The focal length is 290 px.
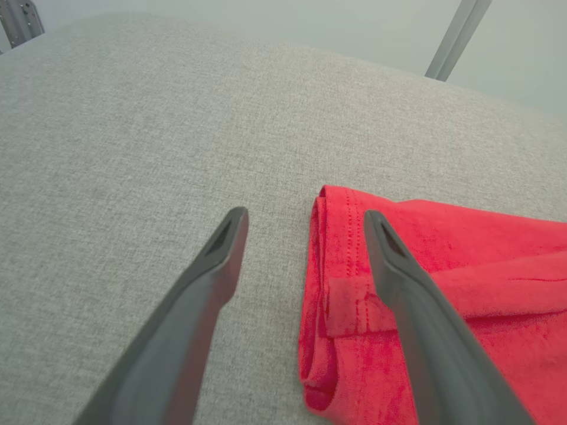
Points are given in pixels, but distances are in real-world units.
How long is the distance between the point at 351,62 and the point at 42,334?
0.38 metres

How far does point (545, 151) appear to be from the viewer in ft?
0.89

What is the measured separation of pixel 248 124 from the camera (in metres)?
0.22

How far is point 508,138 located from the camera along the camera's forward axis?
0.28m

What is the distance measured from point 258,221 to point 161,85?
160 millimetres

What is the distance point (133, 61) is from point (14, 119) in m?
0.11

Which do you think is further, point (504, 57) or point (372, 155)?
point (504, 57)

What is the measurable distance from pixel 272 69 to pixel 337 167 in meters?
0.15

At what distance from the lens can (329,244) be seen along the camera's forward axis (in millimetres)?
145

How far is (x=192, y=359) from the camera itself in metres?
0.06

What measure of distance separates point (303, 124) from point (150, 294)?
6.47 inches

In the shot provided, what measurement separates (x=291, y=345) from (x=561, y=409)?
0.13 metres

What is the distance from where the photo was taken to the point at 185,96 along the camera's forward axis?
0.768 ft

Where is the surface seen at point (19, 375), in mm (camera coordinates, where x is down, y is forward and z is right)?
(66, 117, -106)

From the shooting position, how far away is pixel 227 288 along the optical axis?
81mm

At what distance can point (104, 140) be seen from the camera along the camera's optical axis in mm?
192

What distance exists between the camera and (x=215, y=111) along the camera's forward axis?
226mm

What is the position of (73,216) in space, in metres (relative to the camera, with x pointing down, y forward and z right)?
(0.002, 0.157, -0.112)

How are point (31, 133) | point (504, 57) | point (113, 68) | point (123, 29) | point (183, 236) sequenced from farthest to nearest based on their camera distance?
point (504, 57), point (123, 29), point (113, 68), point (31, 133), point (183, 236)

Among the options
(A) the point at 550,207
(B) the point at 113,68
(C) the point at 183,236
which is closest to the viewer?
(C) the point at 183,236

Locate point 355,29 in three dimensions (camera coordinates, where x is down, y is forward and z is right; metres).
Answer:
(-0.399, 0.597, 0.158)

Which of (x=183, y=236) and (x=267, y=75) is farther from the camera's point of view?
(x=267, y=75)

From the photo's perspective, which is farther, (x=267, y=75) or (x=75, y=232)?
(x=267, y=75)
